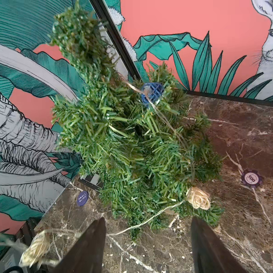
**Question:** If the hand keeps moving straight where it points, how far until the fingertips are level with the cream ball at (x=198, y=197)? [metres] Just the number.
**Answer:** 0.078

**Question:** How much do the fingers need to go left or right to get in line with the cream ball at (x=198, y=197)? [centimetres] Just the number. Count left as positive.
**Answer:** -6.4

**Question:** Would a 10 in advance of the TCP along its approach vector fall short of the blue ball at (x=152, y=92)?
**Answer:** nope

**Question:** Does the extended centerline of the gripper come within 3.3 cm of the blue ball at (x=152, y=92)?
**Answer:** nope

